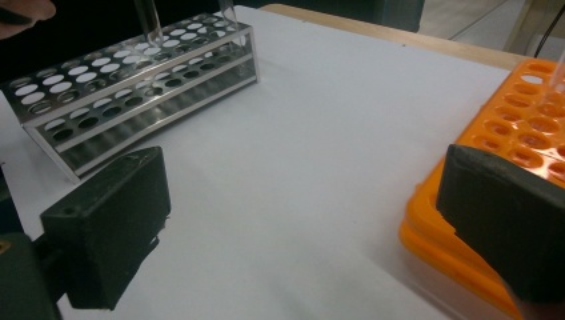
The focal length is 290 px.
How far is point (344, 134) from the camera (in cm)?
29.7
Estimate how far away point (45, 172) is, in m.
0.295
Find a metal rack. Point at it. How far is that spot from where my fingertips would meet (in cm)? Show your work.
Where the fingertips would meet: pixel (305, 176), depth: about 11.2 cm
Metal rack: pixel (165, 83), depth: about 31.7 cm
Ahead = object depth - fingertip depth = 31.7 - 11.2 = 20.5 cm
Right of the fingertips: about -13.6 cm
Down from the fingertips: about -9.0 cm
Distance = sqrt(ahead^2 + right^2 + down^2) = sqrt(20.5^2 + (-13.6)^2 + (-9.0)^2) = 26.2 cm
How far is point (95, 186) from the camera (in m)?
0.066
